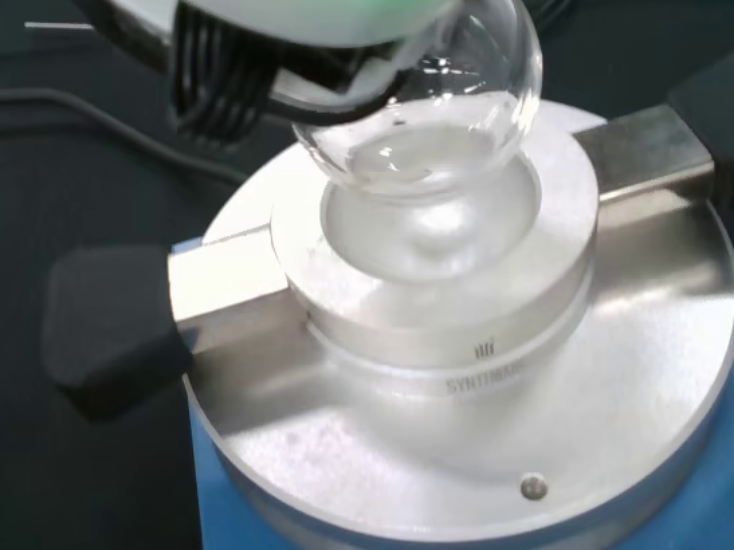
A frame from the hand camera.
### Distance of the spot at (572, 505) from camera < 33 cm?
Yep.

### Roughly how far is the point at (431, 112) from the spot at (572, 505) in the actual scene? Tell me briefly.
Straight line: 8.8 cm.

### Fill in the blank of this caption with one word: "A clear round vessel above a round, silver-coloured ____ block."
metal

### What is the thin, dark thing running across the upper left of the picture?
It looks like a cable lying on the dark surface.

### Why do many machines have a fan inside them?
A fan moves air over the parts to carry heat away so that they don't get too hot.

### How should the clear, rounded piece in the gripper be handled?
Hold it gently and lower it slowly, since it looks like glass and could crack if knocked against the metal.

